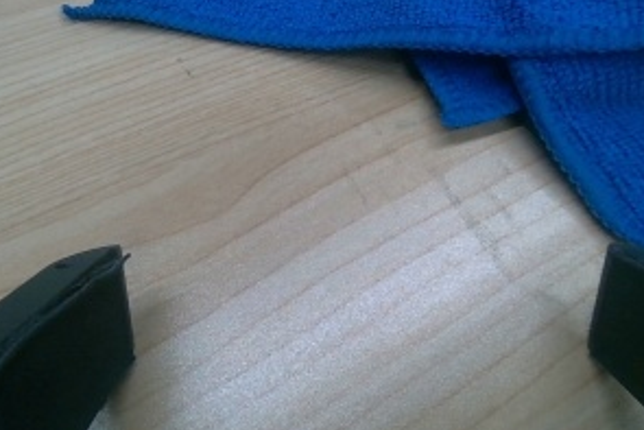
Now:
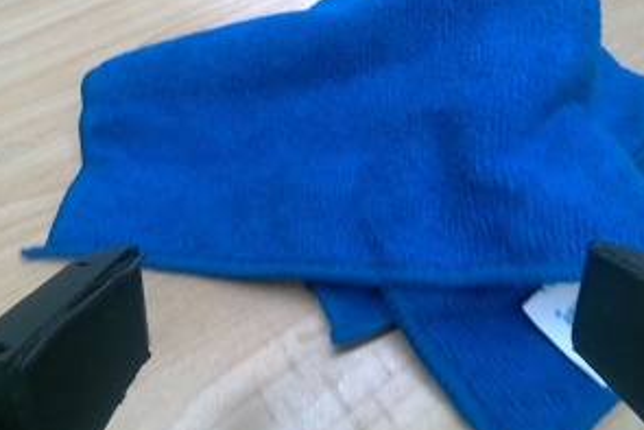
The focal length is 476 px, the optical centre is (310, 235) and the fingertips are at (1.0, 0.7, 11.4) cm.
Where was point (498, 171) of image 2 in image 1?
out of view
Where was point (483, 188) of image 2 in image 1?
out of view
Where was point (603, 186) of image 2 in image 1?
out of view
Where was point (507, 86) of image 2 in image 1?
out of view
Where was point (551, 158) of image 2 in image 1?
out of view
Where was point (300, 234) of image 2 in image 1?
out of view
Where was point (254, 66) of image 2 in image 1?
out of view
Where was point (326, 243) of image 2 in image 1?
[446, 8]
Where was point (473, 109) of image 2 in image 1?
out of view
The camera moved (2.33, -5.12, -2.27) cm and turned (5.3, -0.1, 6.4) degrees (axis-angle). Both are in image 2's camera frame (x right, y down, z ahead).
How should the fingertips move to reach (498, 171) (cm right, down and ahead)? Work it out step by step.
Same point in image 1: out of view, so can't triangulate
Depth by eye ≈ 14.6 cm
Right of the camera = (x - centre x) · depth / focal length = (498 - 310) · 14.6 / 476 = 5.8 cm
Down from the camera = (y - centre y) · depth / focal length = (171 - 235) · 14.6 / 476 = -2.0 cm
From the fingertips = (right, down, depth) - fingertips = (5.8, -2.0, 14.6) - (1.0, 0.7, 11.4) = (4.8, -2.7, 3.2) cm
Between the fingers? no
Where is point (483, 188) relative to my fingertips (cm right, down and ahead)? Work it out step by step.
Same point in image 1: out of view, so can't triangulate
Depth by eye ≈ 14.7 cm
Right of the camera = (x - centre x) · depth / focal length = (483 - 310) · 14.7 / 476 = 5.3 cm
Down from the camera = (y - centre y) · depth / focal length = (188 - 235) · 14.7 / 476 = -1.5 cm
From the fingertips = (right, down, depth) - fingertips = (5.3, -1.5, 14.7) - (1.0, 0.7, 11.4) = (4.3, -2.2, 3.3) cm
Between the fingers? no
